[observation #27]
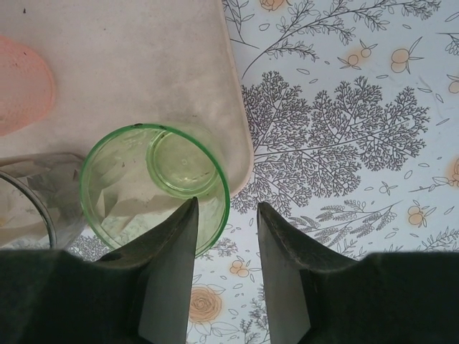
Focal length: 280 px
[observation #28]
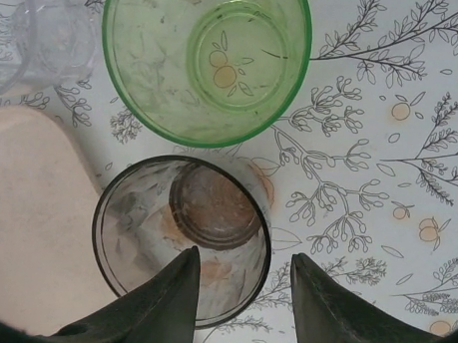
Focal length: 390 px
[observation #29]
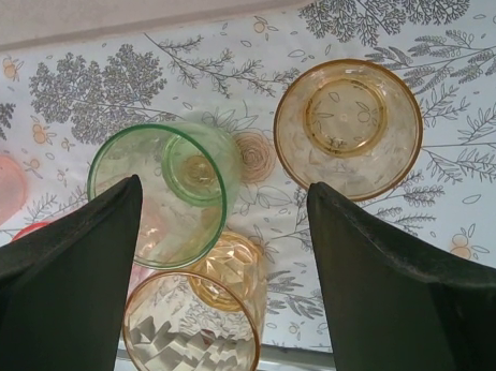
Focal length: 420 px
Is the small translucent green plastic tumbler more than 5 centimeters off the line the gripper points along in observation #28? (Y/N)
N
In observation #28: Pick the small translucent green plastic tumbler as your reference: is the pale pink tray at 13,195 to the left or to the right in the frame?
Left
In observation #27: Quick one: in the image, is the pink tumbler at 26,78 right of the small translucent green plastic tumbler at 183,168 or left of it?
Left
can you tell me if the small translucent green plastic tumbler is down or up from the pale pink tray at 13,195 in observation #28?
Up
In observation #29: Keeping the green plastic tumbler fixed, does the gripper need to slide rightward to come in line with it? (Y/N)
N
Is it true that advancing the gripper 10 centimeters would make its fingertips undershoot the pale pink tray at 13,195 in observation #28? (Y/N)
N
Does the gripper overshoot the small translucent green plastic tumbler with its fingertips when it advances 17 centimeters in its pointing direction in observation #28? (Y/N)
Y
